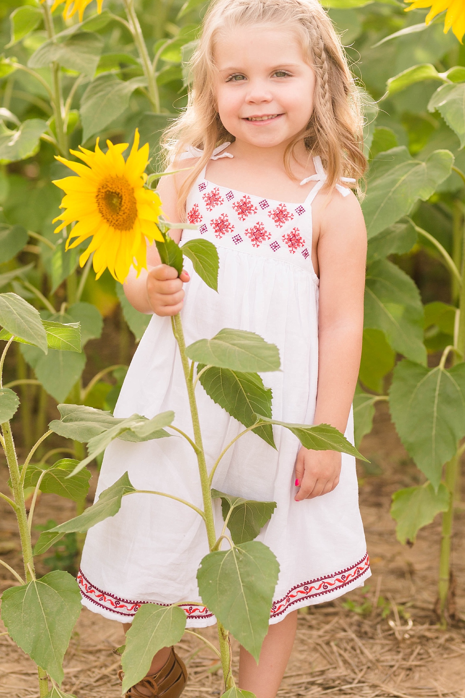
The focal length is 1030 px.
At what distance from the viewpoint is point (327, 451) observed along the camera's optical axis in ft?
6.39

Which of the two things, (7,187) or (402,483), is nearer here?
(7,187)

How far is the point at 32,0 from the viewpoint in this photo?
297 centimetres

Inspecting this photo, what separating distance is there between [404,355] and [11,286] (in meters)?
1.13

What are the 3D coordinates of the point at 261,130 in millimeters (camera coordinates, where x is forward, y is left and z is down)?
(1908, -55, -410)

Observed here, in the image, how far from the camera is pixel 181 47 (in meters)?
2.38

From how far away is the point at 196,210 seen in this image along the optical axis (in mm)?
2018

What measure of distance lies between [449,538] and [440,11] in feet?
4.39

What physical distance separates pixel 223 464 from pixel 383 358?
2.69 ft

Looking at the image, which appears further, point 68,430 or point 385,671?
point 385,671

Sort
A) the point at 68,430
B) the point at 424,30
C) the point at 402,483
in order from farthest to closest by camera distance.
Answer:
1. the point at 402,483
2. the point at 424,30
3. the point at 68,430

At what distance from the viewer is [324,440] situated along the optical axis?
1682 mm

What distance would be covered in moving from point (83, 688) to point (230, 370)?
1099mm

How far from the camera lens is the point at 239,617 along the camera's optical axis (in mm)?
1582

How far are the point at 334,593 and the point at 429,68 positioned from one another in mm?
1153

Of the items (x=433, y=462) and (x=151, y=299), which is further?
(x=433, y=462)

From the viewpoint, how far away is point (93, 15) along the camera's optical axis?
2594mm

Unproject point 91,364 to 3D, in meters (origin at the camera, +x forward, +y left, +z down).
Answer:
(3.97, 0.54, 0.06)

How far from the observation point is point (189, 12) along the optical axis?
116 inches

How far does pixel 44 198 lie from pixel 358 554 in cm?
142

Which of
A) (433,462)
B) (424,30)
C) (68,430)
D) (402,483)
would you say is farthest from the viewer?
(402,483)

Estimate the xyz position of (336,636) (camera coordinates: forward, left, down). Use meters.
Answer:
(2.71, -0.27, 0.74)

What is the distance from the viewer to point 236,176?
2.02 meters
